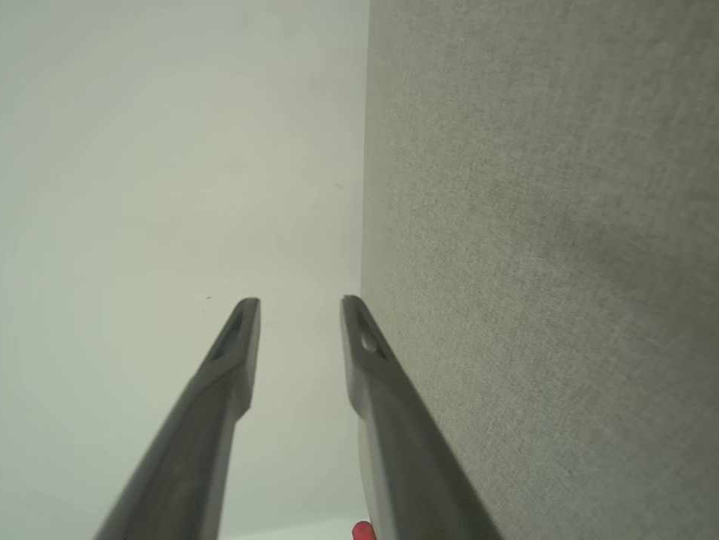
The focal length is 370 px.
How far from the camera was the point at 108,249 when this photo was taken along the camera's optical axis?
0.57 meters

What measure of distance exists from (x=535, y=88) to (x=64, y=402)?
89.1 cm

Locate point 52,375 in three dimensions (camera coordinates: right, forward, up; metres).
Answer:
(-0.593, 0.631, -0.202)

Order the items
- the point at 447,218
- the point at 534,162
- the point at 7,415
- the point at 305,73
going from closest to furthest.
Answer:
the point at 534,162
the point at 447,218
the point at 305,73
the point at 7,415

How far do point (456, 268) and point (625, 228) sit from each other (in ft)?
0.32

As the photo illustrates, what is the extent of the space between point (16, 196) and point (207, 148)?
29.3 cm

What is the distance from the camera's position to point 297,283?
0.69 metres

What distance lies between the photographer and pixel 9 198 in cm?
48.9

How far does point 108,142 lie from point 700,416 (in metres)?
0.64

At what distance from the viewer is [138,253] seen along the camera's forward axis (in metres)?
0.58

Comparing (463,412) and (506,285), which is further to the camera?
(463,412)

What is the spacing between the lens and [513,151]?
0.542 feet

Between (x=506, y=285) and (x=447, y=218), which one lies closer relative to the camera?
(x=506, y=285)

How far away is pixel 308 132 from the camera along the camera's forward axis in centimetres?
57.1

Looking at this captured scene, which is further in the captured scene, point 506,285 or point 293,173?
point 293,173

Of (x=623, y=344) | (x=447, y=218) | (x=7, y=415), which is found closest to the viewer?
(x=623, y=344)

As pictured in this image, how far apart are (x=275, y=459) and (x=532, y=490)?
0.82 meters

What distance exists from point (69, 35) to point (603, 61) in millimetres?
587

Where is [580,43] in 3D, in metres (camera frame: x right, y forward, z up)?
(0.072, 0.132, 0.074)

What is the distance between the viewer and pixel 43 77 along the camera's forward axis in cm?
44.5

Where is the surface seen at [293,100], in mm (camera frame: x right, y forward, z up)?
(-96, 546, 245)

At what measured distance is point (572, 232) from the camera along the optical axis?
5.58 inches

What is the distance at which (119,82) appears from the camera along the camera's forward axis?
1.555 feet
